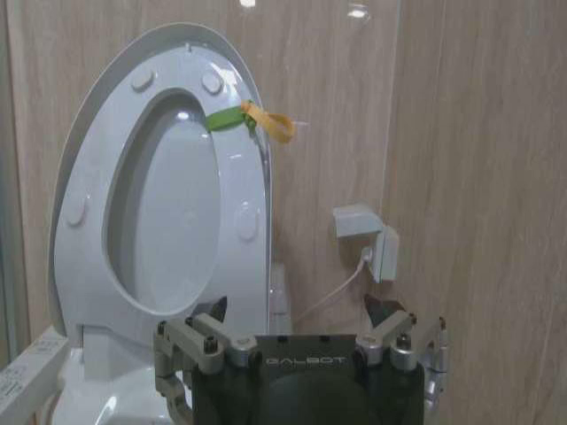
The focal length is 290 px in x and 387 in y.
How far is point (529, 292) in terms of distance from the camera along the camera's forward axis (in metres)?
0.318

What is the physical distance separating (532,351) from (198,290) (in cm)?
50.3

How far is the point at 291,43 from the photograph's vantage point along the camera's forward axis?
0.771 meters

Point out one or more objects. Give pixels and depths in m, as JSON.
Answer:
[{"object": "white wall box", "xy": [387, 254], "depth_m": 0.688}]

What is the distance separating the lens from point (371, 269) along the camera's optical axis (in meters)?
0.728

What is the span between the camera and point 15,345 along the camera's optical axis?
0.878 m

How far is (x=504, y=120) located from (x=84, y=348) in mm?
744

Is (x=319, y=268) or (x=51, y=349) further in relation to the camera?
(x=319, y=268)

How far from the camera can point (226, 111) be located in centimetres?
50.4

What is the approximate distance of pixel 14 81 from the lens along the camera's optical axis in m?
0.805

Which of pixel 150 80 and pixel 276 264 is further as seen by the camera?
pixel 276 264

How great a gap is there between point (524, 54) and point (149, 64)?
583 mm

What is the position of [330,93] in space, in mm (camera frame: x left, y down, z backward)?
(-122, -257, -790)

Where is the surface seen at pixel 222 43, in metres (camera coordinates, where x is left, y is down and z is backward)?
(0.121, -0.246, -0.541)

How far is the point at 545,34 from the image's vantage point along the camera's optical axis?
1.067 ft

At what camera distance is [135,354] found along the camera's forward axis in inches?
21.32

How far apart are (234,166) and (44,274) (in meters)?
0.778

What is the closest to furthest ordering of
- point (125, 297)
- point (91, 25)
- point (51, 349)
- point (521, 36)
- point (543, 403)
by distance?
1. point (543, 403)
2. point (521, 36)
3. point (125, 297)
4. point (51, 349)
5. point (91, 25)
